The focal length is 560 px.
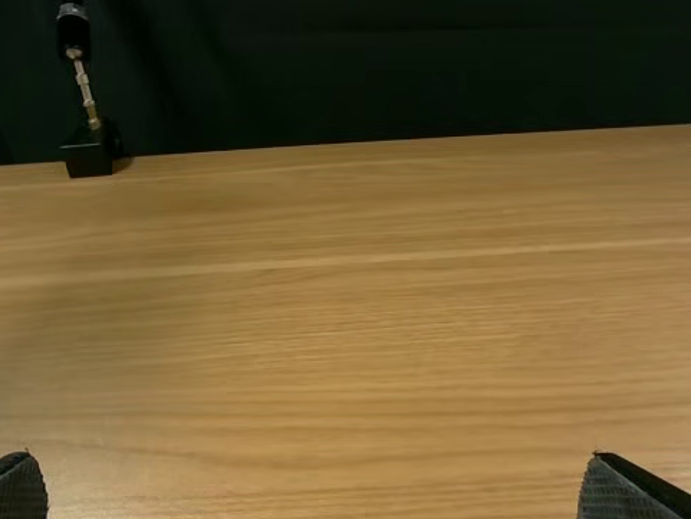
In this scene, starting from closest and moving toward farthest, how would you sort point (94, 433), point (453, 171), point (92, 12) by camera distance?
point (94, 433), point (453, 171), point (92, 12)

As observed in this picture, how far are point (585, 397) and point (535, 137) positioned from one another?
0.375 m

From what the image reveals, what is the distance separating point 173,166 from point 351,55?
25.5 cm

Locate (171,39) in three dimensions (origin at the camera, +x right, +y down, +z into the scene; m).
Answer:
(-0.209, -0.264, 0.664)

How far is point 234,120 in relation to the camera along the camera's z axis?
713 millimetres

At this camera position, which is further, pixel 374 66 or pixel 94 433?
pixel 374 66

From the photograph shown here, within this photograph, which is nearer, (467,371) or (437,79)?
(467,371)

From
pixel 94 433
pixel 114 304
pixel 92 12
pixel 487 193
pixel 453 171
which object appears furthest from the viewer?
pixel 92 12

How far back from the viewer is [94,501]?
0.250 meters

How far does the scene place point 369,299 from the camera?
378mm

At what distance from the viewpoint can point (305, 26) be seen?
65.8cm

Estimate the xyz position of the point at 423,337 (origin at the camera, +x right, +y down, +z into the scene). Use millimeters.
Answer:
(47, 48, 345)

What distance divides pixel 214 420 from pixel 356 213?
0.241 m

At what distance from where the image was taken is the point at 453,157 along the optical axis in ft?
1.876

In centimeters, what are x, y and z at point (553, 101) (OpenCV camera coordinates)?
(25.2, -19.2, 70.0)

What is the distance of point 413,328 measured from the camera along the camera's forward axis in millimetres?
352

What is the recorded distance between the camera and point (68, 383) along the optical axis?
1.035 ft

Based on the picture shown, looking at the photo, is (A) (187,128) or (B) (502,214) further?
(A) (187,128)

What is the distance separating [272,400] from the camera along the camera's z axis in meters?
0.302

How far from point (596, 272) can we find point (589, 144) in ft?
0.787

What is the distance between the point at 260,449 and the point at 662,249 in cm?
32.8

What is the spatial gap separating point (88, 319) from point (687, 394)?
362 mm

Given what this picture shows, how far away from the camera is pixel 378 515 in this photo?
0.244 meters
